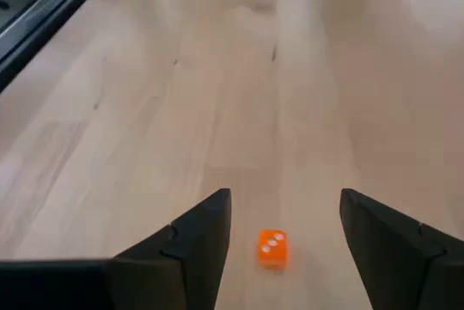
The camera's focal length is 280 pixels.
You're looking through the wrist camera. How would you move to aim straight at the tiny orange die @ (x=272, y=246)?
0.006 m to the left, then 0.037 m down.
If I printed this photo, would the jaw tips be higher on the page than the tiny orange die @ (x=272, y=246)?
Yes.
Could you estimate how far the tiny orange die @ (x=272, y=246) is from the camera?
0.139 m.
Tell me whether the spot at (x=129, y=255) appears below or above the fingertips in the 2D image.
Below.
